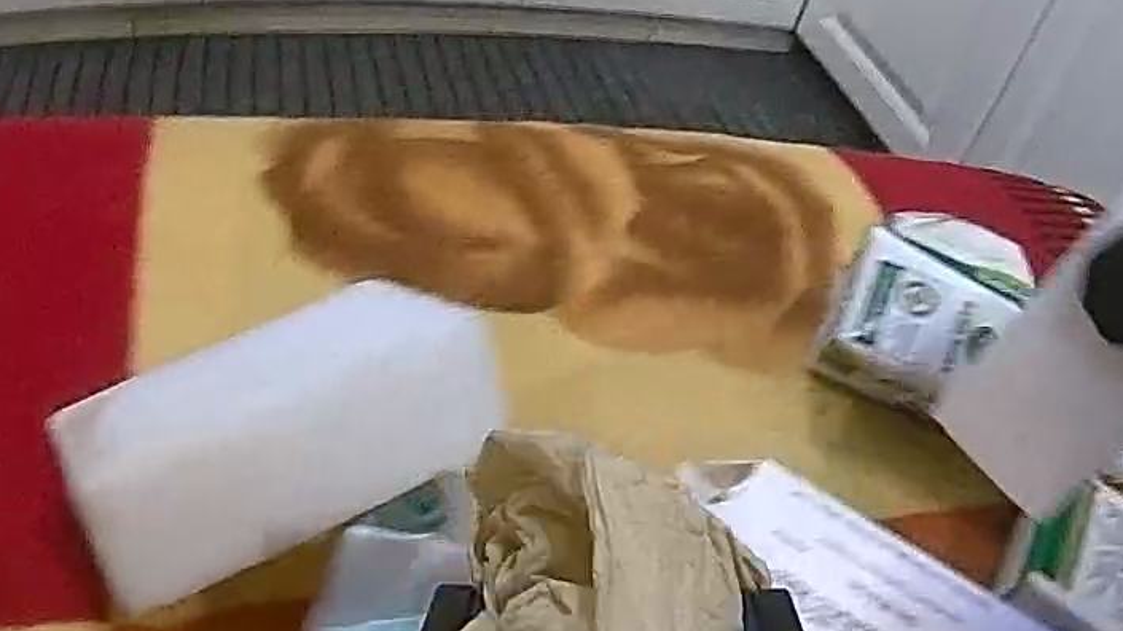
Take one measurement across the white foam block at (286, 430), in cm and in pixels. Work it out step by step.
Real span ≈ 4.2 cm
Endpoints: (244, 333), (330, 529)
Span in the image = sqrt((330 - 244)^2 + (529 - 333)^2) = 214 px
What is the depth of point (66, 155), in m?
0.278
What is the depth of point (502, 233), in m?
0.303
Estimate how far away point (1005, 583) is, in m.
0.244
